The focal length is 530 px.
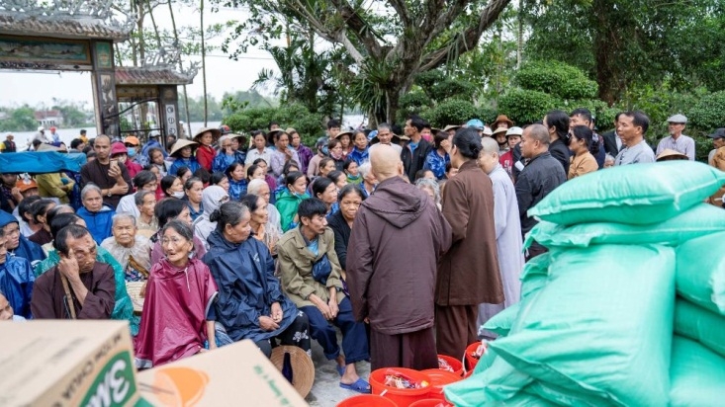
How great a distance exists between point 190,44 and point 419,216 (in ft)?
74.1

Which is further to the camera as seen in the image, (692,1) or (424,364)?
(692,1)

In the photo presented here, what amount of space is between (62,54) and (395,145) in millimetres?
8572

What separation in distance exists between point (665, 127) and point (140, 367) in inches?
398

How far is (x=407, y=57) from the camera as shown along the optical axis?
33.7ft

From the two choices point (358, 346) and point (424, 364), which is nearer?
point (424, 364)

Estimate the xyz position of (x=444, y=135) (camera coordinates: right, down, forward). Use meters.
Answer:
(0.99, -0.81, 6.34)

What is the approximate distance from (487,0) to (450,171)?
6.35 metres

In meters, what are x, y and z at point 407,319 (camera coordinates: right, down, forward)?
(0.24, 0.63, 2.87)

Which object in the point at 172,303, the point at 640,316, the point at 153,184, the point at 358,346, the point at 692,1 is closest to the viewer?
the point at 640,316

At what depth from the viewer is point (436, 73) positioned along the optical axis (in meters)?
11.3

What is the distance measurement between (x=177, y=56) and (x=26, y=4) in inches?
216

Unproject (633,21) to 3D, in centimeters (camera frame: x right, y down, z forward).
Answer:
(577, -388, 1121)

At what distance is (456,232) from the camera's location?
3.27m

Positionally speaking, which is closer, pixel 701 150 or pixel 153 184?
pixel 153 184

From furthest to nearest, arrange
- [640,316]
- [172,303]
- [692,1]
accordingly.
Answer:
1. [692,1]
2. [172,303]
3. [640,316]

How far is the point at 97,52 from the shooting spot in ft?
38.2

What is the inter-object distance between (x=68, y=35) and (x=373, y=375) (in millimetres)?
11184

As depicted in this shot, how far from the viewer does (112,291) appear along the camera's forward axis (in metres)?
2.97

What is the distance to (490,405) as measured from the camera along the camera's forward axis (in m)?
1.63

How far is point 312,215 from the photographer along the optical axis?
373 centimetres

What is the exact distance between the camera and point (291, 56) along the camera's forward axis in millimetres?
14617

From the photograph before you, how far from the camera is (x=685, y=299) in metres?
1.50
